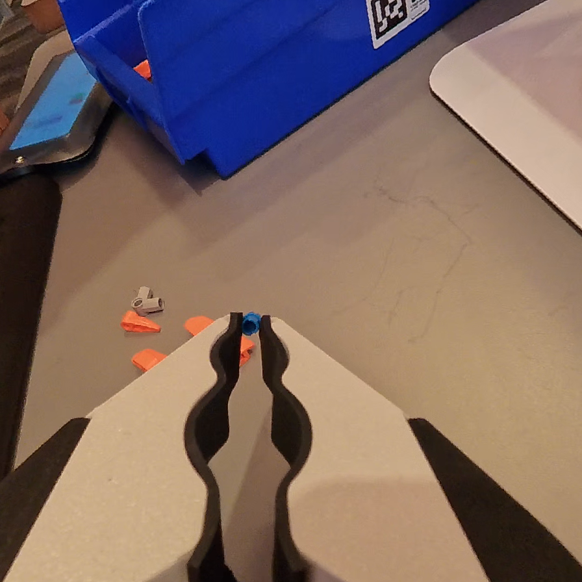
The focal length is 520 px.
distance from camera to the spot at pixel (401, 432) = 9.1 centimetres
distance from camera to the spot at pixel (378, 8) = 32.1 centimetres
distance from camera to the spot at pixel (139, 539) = 6.6 centimetres
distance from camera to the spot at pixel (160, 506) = 7.2 centimetres
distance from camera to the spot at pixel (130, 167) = 38.1 centimetres
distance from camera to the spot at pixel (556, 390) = 18.3 centimetres
